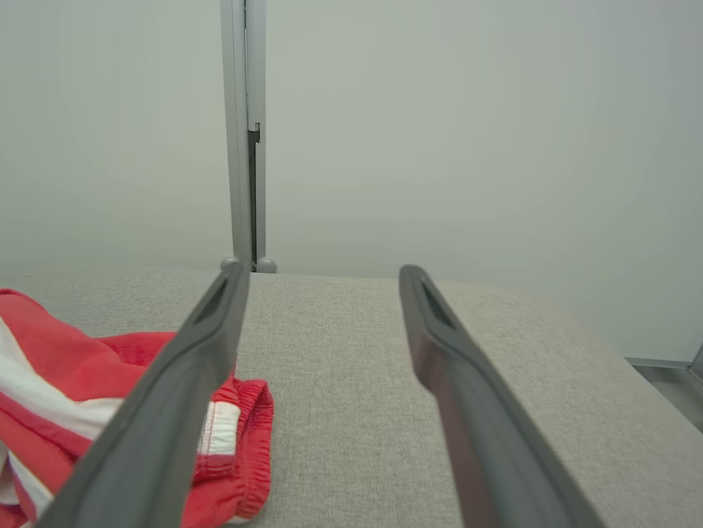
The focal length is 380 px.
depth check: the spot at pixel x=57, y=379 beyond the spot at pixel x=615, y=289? no
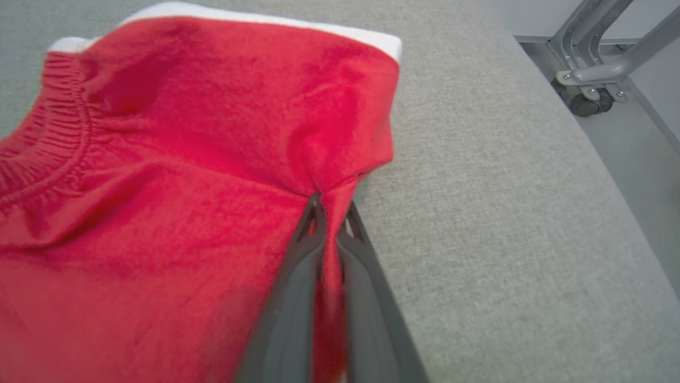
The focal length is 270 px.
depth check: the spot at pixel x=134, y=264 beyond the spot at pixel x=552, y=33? no
